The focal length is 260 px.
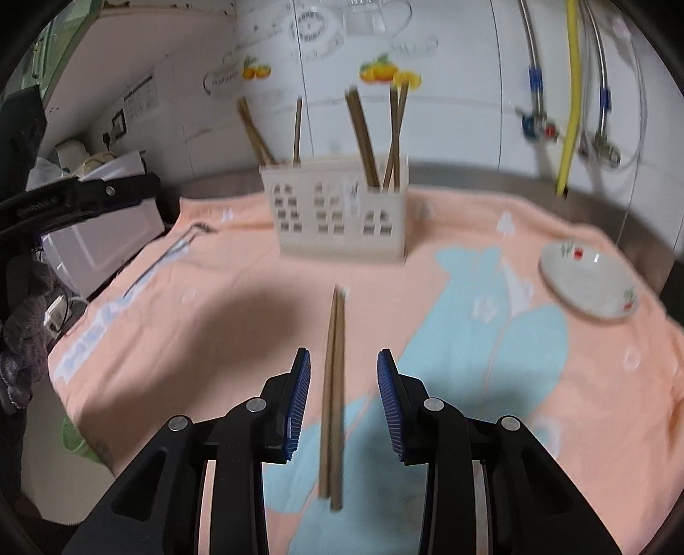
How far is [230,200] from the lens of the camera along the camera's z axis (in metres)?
0.518

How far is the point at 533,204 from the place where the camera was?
34.0 cm

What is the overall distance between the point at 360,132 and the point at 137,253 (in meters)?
0.599

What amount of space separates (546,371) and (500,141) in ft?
1.160

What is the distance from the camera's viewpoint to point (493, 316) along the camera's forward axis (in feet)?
0.865

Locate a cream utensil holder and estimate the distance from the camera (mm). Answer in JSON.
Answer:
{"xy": [342, 213], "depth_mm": 324}

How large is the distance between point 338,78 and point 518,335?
0.458 meters

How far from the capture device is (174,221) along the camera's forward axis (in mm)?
611

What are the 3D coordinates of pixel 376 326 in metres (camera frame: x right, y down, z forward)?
(0.037, 0.038, 0.275)

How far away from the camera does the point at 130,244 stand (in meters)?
0.480

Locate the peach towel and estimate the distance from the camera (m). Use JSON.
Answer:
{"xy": [222, 324], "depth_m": 0.297}

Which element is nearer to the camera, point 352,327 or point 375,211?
point 352,327

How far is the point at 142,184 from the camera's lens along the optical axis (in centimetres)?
12.6

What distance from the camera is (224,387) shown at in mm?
227

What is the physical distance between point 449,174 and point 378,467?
0.408 metres

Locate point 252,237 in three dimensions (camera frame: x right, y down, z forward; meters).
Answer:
(-0.167, -0.101, 0.469)

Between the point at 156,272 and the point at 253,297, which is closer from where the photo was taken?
the point at 253,297

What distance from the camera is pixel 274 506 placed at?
140mm

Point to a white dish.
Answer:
(589, 283)

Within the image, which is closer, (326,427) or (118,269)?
(326,427)
